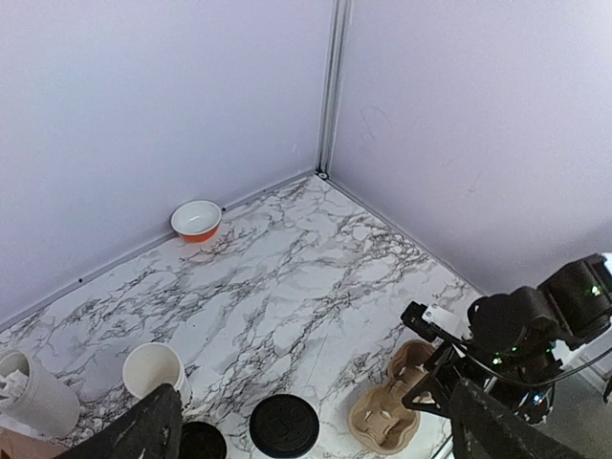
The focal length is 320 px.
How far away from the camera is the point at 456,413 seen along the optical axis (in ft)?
0.285

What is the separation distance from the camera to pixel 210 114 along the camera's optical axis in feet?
2.127

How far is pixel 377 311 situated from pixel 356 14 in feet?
2.271

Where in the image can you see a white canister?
(33, 397)

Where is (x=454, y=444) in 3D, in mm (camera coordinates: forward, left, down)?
(84, -47, 68)

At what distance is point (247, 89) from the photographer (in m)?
0.670

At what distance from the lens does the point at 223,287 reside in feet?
2.100

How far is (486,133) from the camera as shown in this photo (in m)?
0.573

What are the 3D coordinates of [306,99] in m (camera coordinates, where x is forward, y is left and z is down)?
(0.806, 0.014, -0.360)

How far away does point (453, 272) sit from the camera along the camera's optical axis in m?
0.732

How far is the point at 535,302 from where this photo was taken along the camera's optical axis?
25.1 centimetres

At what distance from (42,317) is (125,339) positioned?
0.771ft

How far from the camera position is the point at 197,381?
1.617 feet

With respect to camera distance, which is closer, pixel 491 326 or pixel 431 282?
pixel 491 326

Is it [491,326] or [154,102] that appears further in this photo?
[154,102]

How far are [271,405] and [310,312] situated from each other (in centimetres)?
26.0

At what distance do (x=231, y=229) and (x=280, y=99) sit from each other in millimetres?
340

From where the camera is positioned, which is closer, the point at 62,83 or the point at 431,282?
the point at 62,83
